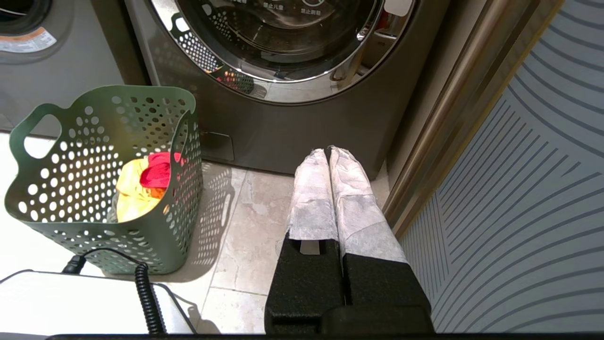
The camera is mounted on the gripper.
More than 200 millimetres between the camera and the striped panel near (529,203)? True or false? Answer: true
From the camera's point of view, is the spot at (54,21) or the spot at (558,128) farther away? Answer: the spot at (54,21)
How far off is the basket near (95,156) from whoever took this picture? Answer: 736 millimetres
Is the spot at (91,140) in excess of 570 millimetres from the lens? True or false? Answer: true
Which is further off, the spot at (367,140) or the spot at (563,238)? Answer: the spot at (367,140)
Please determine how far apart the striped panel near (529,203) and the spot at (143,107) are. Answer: 808 millimetres
